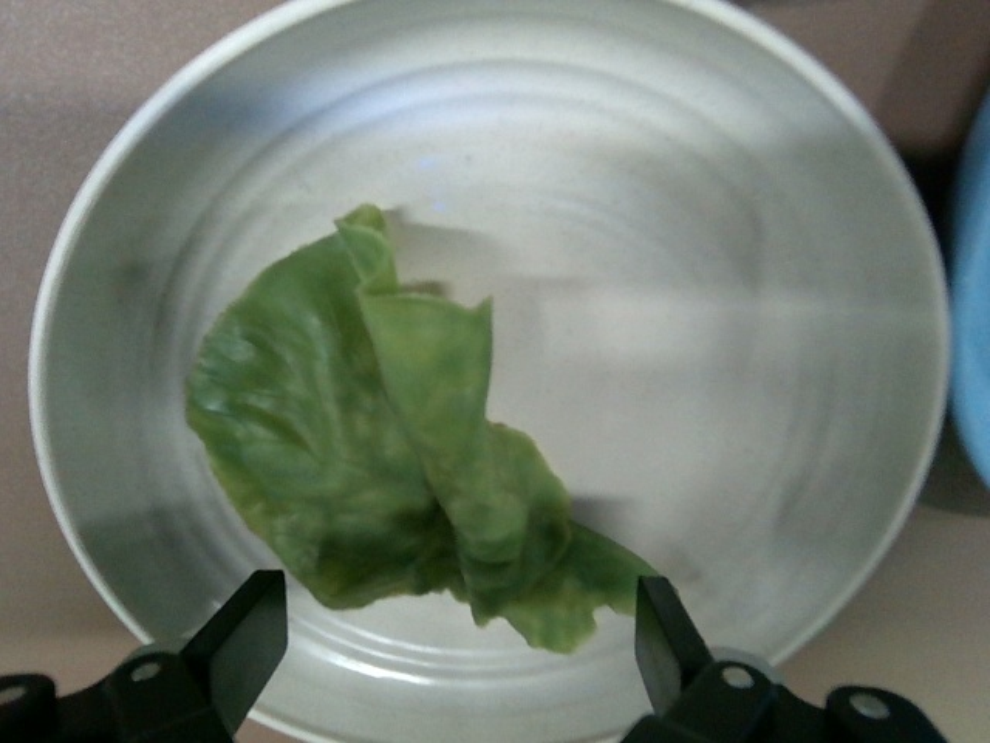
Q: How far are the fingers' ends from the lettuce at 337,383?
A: 0.075 m
